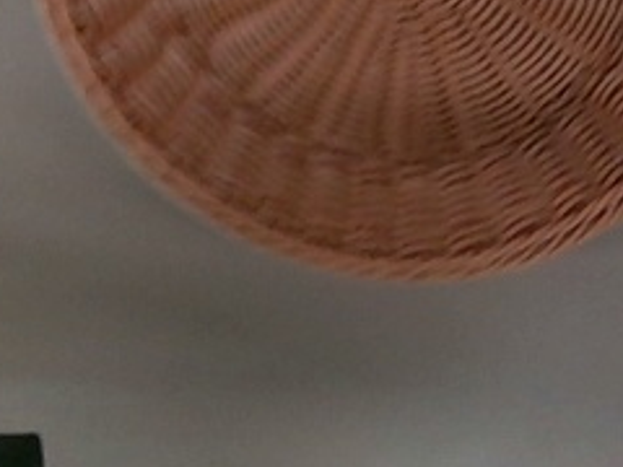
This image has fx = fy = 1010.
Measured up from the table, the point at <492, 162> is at 1.9 centimeters.
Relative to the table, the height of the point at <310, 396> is 0.0 centimeters.
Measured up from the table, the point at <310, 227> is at 4.5 centimeters.
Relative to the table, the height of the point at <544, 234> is 5.6 centimeters.
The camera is 43.3 centimeters above the table.
